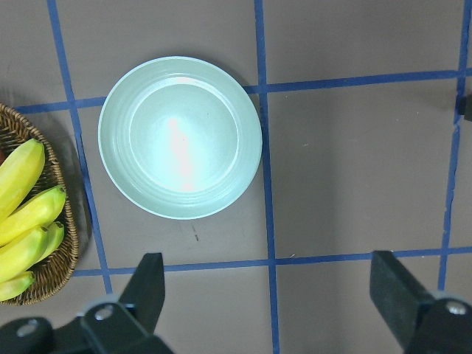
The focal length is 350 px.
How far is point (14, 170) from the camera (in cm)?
37.7
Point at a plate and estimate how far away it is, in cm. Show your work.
Pixel: (181, 136)
Endpoints: (98, 137), (261, 137)
Apparent span = 261 - 98 = 163 px
True span ≈ 19.3 cm
Distance = focal length × true span / apparent span = 350 × 19.3 / 163 = 41.4 cm
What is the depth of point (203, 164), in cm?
43.5
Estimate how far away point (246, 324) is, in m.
0.51
